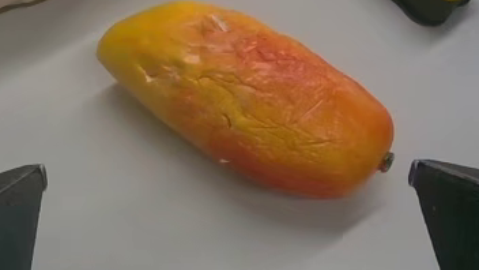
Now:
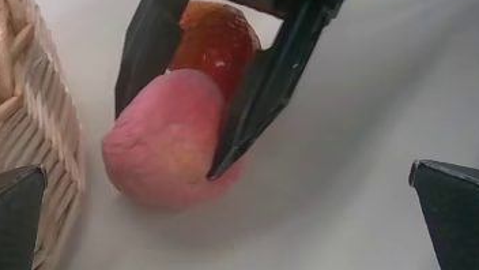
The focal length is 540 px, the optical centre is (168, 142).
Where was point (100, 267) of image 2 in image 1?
out of view
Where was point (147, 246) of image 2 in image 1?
out of view
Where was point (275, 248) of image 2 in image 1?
out of view
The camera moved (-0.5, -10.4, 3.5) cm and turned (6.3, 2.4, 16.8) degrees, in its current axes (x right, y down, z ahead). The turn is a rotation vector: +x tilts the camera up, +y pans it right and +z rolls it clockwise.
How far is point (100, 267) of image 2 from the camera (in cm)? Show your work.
Same point in image 1: out of view, so can't triangulate
Depth ~ 24.3 cm
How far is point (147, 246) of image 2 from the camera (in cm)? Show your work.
Same point in image 1: out of view, so can't triangulate
Depth ~ 24.5 cm
